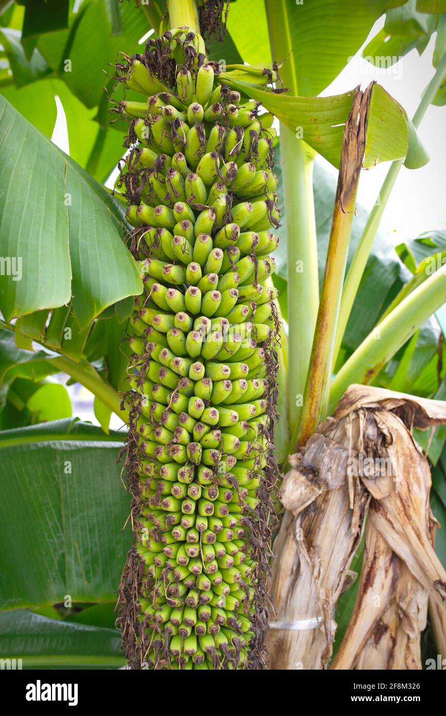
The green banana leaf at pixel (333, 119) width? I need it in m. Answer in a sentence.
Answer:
The width across the green banana leaf at pixel (333, 119) works out to 0.123 m.
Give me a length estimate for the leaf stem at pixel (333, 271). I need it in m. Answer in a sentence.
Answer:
In real life, the leaf stem at pixel (333, 271) is about 0.672 m long.
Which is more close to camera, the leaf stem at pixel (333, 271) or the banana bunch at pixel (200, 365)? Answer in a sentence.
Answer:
In the depth comparison of the leaf stem at pixel (333, 271) and the banana bunch at pixel (200, 365), the closer one is the banana bunch.
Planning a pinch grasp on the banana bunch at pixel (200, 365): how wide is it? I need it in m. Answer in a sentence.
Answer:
The true width of the banana bunch at pixel (200, 365) is 0.225 m.
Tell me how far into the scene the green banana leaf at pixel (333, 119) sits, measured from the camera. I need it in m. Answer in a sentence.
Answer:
Looking through the camera, the green banana leaf at pixel (333, 119) is about 1.135 m away.
